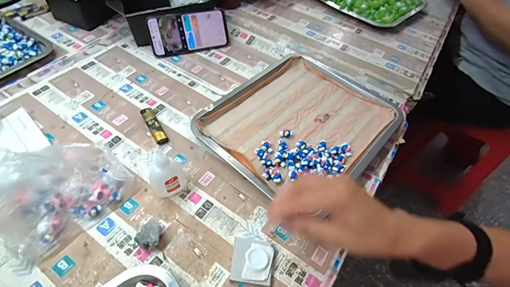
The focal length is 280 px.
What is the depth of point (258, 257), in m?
0.34
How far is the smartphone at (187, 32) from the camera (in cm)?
60.2
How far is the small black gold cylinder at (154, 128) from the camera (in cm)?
47.4
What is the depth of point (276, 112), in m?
0.48
